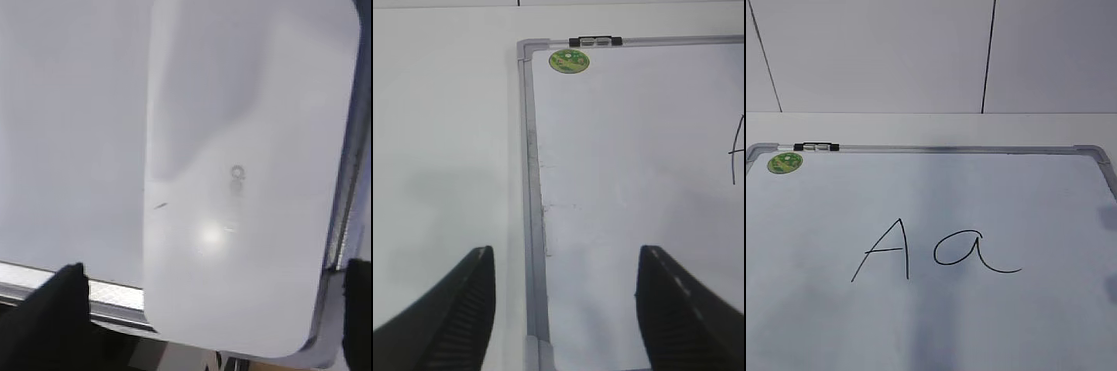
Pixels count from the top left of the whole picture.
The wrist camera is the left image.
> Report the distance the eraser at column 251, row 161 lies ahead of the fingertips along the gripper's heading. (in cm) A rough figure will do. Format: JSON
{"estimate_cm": 4}
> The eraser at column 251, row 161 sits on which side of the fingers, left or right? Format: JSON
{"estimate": "right"}
